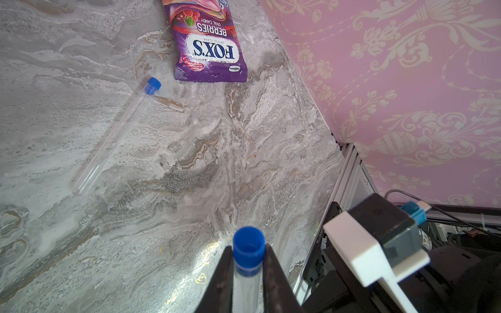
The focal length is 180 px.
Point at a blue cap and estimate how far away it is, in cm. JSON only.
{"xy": [248, 237], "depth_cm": 8.6}
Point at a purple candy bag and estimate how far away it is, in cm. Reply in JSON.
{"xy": [211, 59], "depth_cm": 28.4}
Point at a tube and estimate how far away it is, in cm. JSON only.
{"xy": [138, 106], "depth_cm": 23.7}
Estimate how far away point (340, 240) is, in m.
0.12
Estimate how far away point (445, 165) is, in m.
0.47
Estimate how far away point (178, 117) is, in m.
0.27
